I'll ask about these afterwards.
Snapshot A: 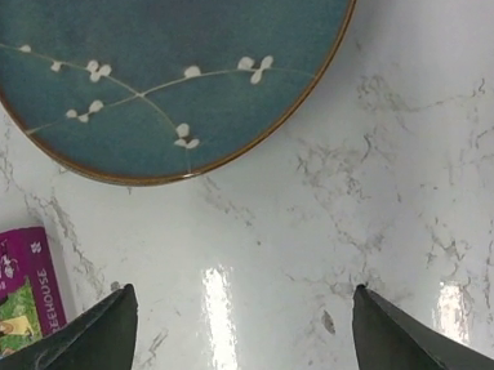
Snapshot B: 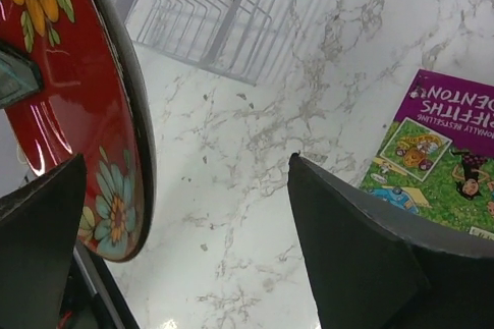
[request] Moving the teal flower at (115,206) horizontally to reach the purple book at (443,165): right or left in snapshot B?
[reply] Right.
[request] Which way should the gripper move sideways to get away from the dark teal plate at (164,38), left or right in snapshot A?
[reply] Right.
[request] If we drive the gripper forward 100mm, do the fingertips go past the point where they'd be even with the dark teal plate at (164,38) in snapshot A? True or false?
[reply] False.
